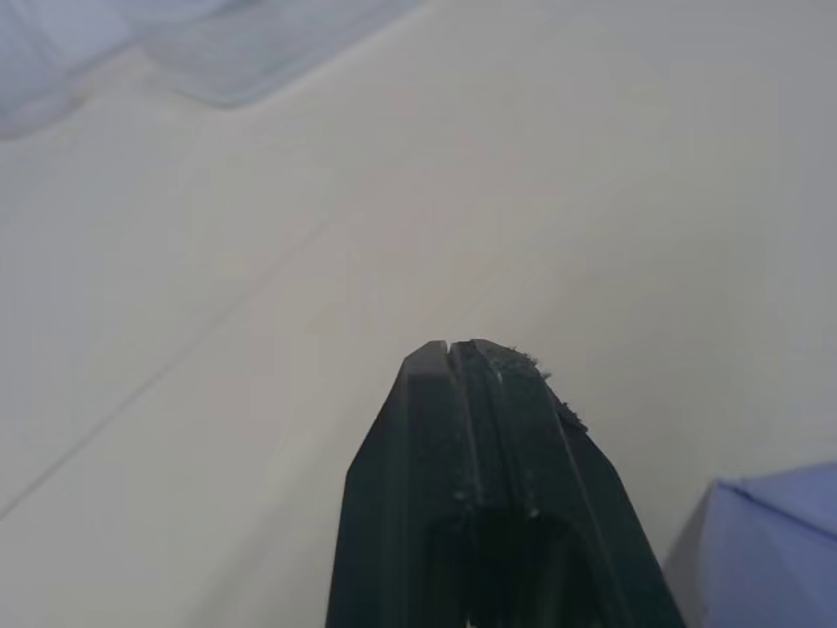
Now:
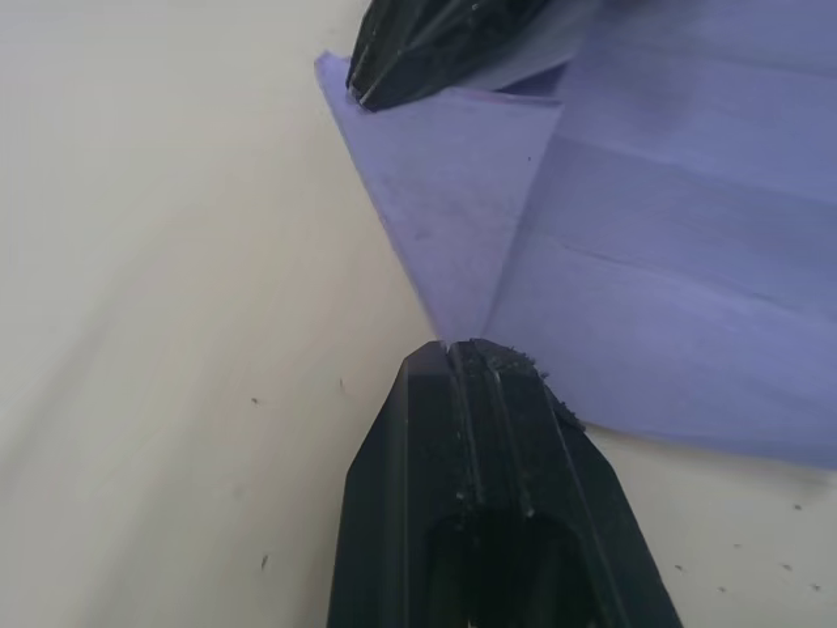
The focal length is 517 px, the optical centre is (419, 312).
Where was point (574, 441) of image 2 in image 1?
on the gripper
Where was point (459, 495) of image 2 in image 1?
on the gripper
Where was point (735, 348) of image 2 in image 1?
out of view
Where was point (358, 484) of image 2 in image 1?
on the gripper
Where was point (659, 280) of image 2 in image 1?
out of view
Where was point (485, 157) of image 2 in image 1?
out of view
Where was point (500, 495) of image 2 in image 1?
on the gripper
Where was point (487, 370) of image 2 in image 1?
on the gripper
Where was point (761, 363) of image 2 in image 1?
out of view
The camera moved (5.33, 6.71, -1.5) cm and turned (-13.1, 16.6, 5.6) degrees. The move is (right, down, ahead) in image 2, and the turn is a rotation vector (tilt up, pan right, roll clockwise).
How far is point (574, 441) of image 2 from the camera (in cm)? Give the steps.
In image 1: it moves with the camera, so can't triangulate
Estimated depth ≈ 6.7 cm
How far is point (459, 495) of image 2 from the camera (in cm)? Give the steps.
In image 1: it moves with the camera, so can't triangulate
Estimated depth ≈ 5.7 cm
